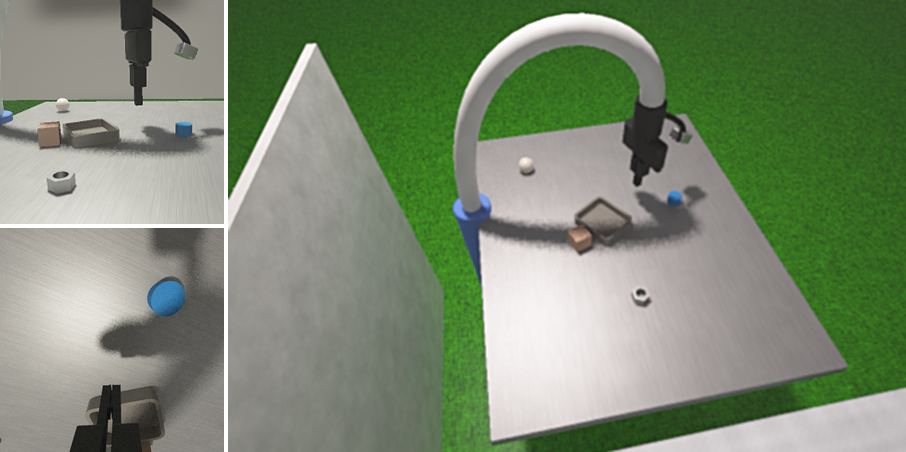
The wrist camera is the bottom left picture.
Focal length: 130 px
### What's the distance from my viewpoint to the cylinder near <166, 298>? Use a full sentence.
The cylinder near <166, 298> sits 0.119 m from the camera.

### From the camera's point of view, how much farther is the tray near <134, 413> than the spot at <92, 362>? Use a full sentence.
The difference in camera distance, the tray near <134, 413> minus the spot at <92, 362>, is 0.034 m.

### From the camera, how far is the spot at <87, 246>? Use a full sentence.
The depth of the spot at <87, 246> is 0.125 m.

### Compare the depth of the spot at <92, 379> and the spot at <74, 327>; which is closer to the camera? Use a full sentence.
Weighing the spot at <92, 379> against the spot at <74, 327> for camera distance, the nearer is the spot at <74, 327>.

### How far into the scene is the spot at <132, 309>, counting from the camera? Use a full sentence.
The distance from the camera to the spot at <132, 309> is 0.145 m.

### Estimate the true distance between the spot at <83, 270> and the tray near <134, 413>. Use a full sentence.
distance from the spot at <83, 270> to the tray near <134, 413> is roughly 0.218 m

